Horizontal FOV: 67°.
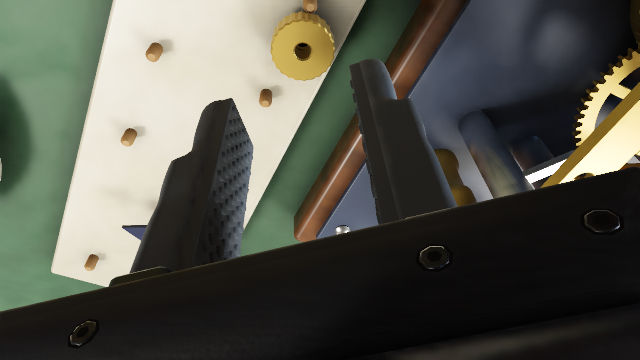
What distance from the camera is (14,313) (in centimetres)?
7.6

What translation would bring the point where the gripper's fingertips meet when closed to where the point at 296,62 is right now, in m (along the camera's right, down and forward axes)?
(-0.003, -0.024, 0.040)

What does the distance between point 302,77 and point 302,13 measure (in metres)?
0.025

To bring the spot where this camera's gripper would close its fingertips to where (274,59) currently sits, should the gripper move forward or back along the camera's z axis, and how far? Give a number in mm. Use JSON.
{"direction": "forward", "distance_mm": 39}

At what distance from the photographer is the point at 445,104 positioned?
20.8 centimetres

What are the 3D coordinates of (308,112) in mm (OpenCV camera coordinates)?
(-6, -33, 235)

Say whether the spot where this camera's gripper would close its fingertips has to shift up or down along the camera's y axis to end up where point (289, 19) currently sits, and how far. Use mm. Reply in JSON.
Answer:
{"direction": "up", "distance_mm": 40}

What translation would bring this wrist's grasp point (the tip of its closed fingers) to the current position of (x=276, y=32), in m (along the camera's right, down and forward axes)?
(-0.010, -0.035, 0.034)

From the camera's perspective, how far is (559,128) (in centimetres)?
21.8

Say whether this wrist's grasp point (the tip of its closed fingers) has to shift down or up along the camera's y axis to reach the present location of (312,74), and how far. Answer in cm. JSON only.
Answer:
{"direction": "up", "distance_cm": 2.0}

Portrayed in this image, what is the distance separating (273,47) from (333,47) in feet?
0.078

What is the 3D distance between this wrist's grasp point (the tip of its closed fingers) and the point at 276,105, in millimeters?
69

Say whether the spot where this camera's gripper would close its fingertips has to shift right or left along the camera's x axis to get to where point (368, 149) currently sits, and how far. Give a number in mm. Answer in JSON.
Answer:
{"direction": "right", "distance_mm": 18}

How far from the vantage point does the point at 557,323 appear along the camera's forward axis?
0.168 ft

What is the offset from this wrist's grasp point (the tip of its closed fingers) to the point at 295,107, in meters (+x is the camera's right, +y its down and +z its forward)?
(-0.005, -0.010, 0.068)

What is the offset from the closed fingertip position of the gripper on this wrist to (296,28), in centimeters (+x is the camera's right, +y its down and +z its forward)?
(-0.2, -3.6, 3.2)

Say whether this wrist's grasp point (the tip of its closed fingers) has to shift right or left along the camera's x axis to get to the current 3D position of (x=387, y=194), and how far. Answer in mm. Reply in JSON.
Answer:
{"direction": "right", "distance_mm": 20}

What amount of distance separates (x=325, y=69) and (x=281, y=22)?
0.025 meters

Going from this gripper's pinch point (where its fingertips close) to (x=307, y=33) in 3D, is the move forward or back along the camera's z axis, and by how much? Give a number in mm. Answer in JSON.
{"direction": "forward", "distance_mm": 33}

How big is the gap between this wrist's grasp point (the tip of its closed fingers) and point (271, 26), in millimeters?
62
